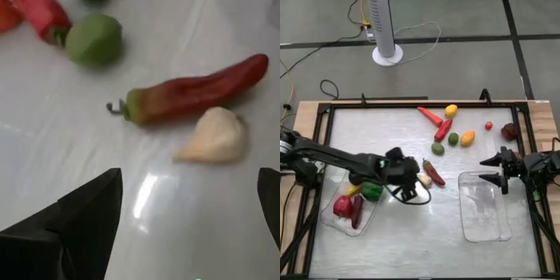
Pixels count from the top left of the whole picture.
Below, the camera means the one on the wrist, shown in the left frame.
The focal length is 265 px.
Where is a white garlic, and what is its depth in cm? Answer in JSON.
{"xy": [216, 137], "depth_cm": 21.2}
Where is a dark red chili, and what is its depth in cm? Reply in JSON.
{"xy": [193, 90], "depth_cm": 22.5}
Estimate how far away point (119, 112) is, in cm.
26.6
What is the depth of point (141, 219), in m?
0.236
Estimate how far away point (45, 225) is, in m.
0.062
